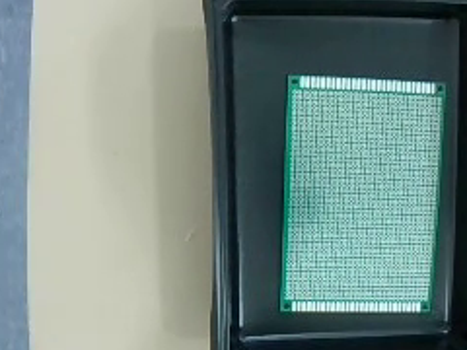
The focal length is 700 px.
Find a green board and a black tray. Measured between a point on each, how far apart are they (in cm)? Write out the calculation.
Green board: pixel (362, 164), depth ~ 34.5 cm
Black tray: pixel (273, 28), depth ~ 32.7 cm
Difference across the image ~ 7.9 cm
Depth difference = 34.5 - 32.7 = 1.8 cm
Total distance = sqrt(difference across the image**2 + depth difference**2) = sqrt(7.9**2 + 1.8**2) = 8.1 cm
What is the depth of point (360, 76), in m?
0.34
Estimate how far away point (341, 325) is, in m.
0.36
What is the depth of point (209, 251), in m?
0.35
